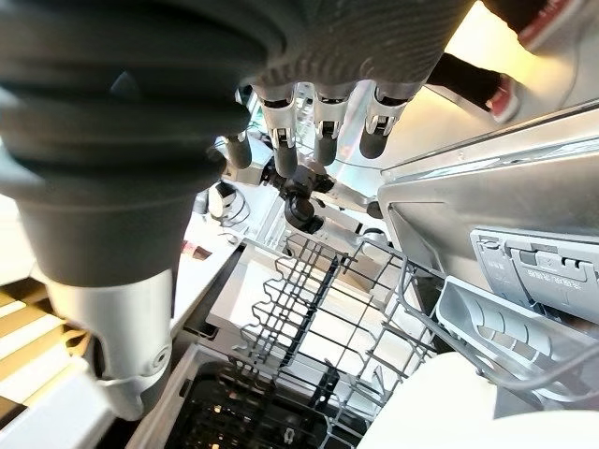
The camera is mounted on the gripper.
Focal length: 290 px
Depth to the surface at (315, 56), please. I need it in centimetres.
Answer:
Close to 8.0 cm.
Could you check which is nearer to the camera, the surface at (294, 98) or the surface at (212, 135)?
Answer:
Closer: the surface at (212, 135)
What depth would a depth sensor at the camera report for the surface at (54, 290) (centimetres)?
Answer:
I'd say 8.1 cm.
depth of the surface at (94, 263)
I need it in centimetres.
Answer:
7.3 cm from the camera.
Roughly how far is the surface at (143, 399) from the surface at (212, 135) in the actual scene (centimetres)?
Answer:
It comes to 12.7 cm.
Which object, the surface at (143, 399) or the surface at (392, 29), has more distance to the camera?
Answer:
Probably the surface at (143, 399).
